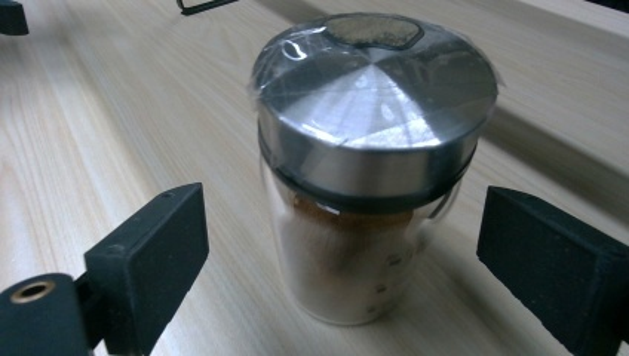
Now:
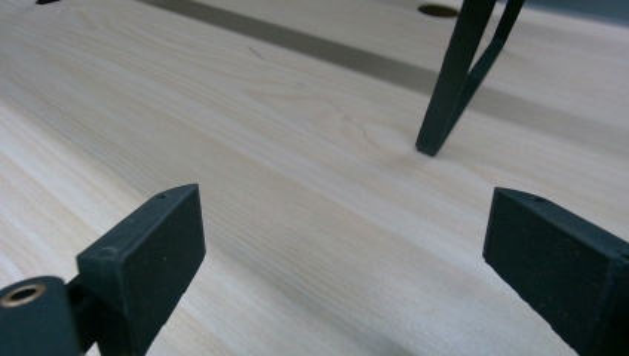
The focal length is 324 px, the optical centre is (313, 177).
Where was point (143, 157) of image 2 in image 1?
[220, 293]
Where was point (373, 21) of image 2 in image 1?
[538, 69]
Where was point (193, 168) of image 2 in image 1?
[277, 334]
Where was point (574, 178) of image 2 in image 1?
out of view
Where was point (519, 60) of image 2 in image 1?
out of view
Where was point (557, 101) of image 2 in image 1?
out of view
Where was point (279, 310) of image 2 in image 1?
out of view
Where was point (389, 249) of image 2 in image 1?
out of view
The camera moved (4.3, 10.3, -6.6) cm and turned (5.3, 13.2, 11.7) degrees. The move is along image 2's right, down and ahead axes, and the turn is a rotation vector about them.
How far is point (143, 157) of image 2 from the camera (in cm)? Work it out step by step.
Match in image 1: (220, 293)
Lens distortion: small
Corrected for the turn = (220, 293) rotated by (-5.3, -13.2, -11.7) degrees = (160, 368)
Parallax in y = 368 − 157 = 211 px
Pixels from centre = 368 − 177 = 191 px
Depth = (focal length × move down − pixels from centre × move ahead) ÷ parallax = (324 × 10.3 − 191 × (-6.6)) ÷ 211 = (3337.2 − (-1260.6)) ÷ 211 = 4597.8 ÷ 211 = 21.8 cm
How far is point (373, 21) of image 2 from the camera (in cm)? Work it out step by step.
Match in image 1: (538, 69)
Lens distortion: small
Corrected for the turn = (538, 69) rotated by (-5.3, -13.2, -11.7) degrees = (418, 81)
Parallax in y = 81 − 21 = 60 px
Pixels from centre = 81 − 177 = -96 px
Depth = (focal length × move down − pixels from centre × move ahead) ÷ parallax = (324 × 10.3 − (-96) × (-6.6)) ÷ 60 = (3337.2 − 633.6) ÷ 60 = 2703.6 ÷ 60 = 45.1 cm
